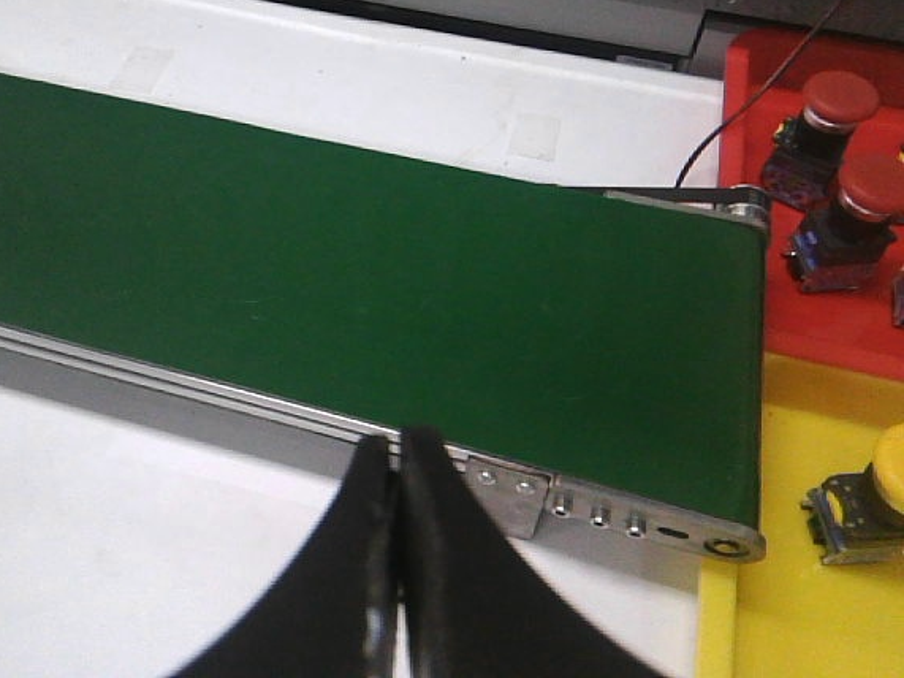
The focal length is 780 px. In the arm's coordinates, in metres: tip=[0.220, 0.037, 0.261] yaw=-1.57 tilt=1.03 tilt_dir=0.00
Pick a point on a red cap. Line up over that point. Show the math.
Red cap: at (838, 95)
Where the gripper would land: below the image
Gap right in the image ≈ 0.227 m
Gap up in the image ≈ 0.283 m
Image right, in the arm's axes = (cos(yaw), sin(yaw)) = (cos(-1.57), sin(-1.57)) = (0.001, -1.000)
Image up, in the arm's axes = (-sin(yaw), cos(yaw)) = (1.000, 0.001)
Move = gap right * image right + gap up * image up = 0.227 * (0.001, -1.000) + 0.283 * (1.000, 0.001) = (0.283, -0.227) m
Target = tip + move = (0.220, 0.037) + (0.283, -0.227) = (0.503, -0.190) m
Length of the move = sqrt(0.283^2 + (-0.227)^2) = 0.363 m
Lined up to begin with (within 0.02 m)? 0.363 >= 0.02, so no
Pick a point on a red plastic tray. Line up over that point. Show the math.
Red plastic tray: at (831, 328)
Where the gripper would land: below the image
Gap right in the image ≈ 0.224 m
Gap up in the image ≈ 0.191 m
Image right, in the arm's axes = (cos(yaw), sin(yaw)) = (cos(-1.57), sin(-1.57)) = (0.001, -1.000)
Image up, in the arm's axes = (-sin(yaw), cos(yaw)) = (1.000, 0.001)
Move = gap right * image right + gap up * image up = 0.224 * (0.001, -1.000) + 0.191 * (1.000, 0.001) = (0.191, -0.224) m
Target = tip + move = (0.220, 0.037) + (0.191, -0.224) = (0.411, -0.187) m
Length of the move = sqrt(0.191^2 + (-0.224)^2) = 0.294 m
Lined up to begin with (within 0.02 m)? 0.294 >= 0.02, so no
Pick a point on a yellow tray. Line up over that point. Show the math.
Yellow tray: at (782, 615)
Where the gripper would land: below the image
Gap right in the image ≈ 0.157 m
Gap up in the image ≈ 0.048 m
Image right, in the arm's axes = (cos(yaw), sin(yaw)) = (cos(-1.57), sin(-1.57)) = (0.001, -1.000)
Image up, in the arm's axes = (-sin(yaw), cos(yaw)) = (1.000, 0.001)
Move = gap right * image right + gap up * image up = 0.157 * (0.001, -1.000) + 0.048 * (1.000, 0.001) = (0.048, -0.157) m
Target = tip + move = (0.220, 0.037) + (0.048, -0.157) = (0.268, -0.120) m
Length of the move = sqrt(0.048^2 + (-0.157)^2) = 0.164 m
Lined up to begin with (within 0.02 m)? 0.164 >= 0.02, so no
